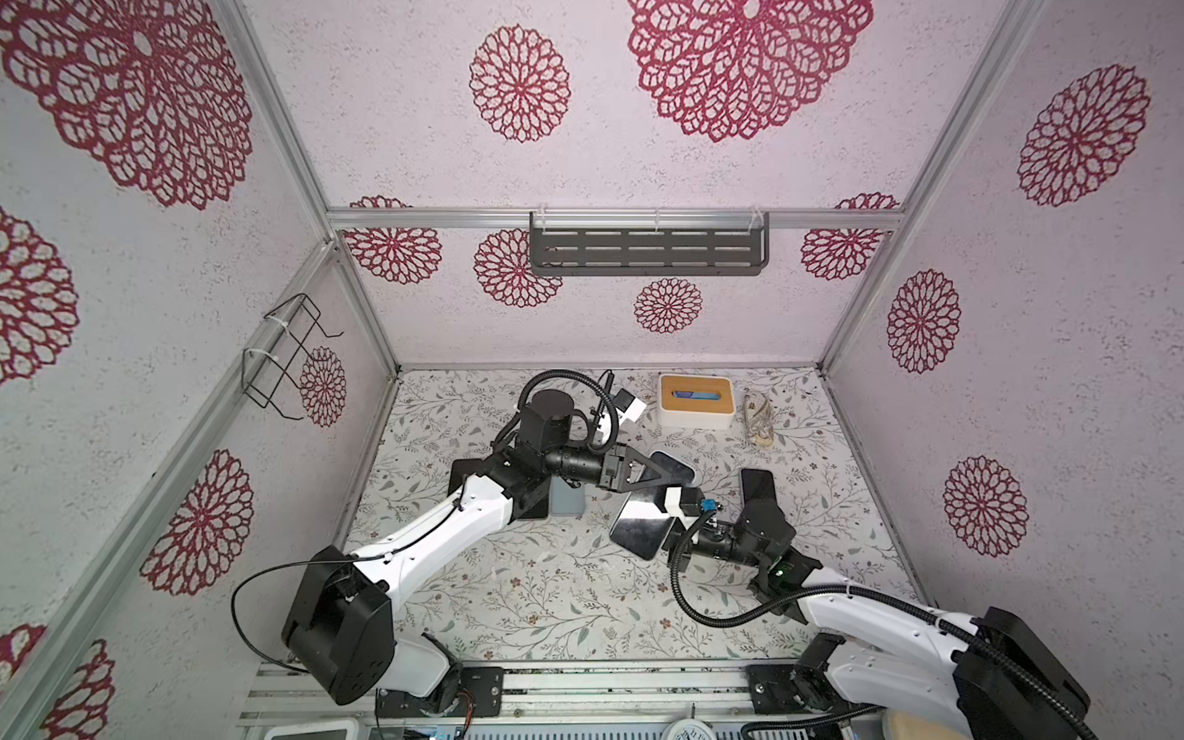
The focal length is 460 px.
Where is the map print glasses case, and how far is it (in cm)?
(757, 411), 110.4 cm
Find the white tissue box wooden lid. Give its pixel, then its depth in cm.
(684, 401), 110.4 cm
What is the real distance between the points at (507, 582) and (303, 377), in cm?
56.7
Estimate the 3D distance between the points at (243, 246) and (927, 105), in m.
1.19
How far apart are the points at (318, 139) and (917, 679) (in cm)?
122.9
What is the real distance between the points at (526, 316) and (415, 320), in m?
0.28
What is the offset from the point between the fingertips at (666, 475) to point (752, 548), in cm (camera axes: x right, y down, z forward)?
10.6, 9.1, -4.8
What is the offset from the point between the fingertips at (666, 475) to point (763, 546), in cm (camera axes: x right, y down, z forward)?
11.7, 8.5, -5.8
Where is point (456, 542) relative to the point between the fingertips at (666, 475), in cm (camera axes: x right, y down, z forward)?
-26.0, 5.3, -15.2
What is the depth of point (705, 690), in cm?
77.5
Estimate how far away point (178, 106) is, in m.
0.62
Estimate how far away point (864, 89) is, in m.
0.79
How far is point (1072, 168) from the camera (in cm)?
64.1
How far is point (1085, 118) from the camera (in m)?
0.62
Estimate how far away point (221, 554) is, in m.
0.70
